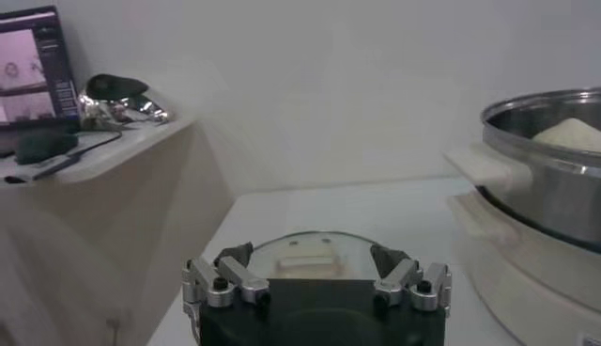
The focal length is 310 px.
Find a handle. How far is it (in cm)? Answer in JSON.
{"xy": [489, 168], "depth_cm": 26.8}
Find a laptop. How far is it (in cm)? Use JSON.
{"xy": [38, 94], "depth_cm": 69.2}
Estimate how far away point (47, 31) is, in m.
0.658
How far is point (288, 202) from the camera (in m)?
0.680
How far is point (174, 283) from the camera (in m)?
0.899
